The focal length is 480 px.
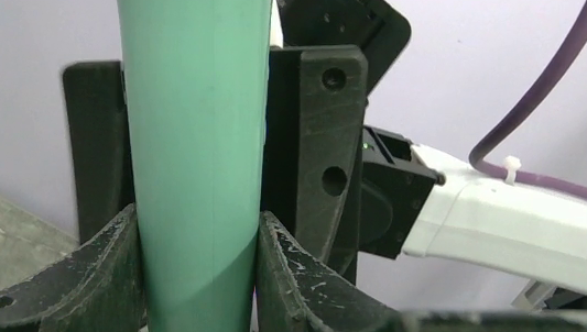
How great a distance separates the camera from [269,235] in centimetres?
11.9

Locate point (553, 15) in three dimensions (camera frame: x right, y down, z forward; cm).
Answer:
(29.3, -17.2, 58.6)

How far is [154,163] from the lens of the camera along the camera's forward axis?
106 mm

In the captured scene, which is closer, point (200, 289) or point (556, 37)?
point (200, 289)

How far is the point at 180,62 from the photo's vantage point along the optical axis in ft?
0.310

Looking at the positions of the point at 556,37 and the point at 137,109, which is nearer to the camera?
the point at 137,109

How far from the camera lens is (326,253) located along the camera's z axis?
15.3cm

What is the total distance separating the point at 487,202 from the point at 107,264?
0.816 ft

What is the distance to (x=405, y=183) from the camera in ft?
0.886

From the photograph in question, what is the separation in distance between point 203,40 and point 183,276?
0.197 ft

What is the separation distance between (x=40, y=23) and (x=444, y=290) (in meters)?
0.666

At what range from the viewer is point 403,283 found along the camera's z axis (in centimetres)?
70.0

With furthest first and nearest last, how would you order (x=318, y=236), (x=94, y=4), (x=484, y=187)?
1. (x=94, y=4)
2. (x=484, y=187)
3. (x=318, y=236)

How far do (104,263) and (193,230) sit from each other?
0.025 m

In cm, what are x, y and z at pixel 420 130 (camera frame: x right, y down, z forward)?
(15.8, -4.6, 63.4)

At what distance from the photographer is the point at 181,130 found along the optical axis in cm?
10.1

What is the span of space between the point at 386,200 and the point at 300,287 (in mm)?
185

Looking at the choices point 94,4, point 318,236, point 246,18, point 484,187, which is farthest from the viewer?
point 94,4

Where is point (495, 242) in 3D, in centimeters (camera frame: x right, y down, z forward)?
(11.8, 4.6, 30.4)

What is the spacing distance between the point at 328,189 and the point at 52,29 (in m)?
0.584

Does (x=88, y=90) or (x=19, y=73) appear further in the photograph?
(x=19, y=73)

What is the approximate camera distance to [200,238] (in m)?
0.114

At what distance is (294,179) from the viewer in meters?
0.155
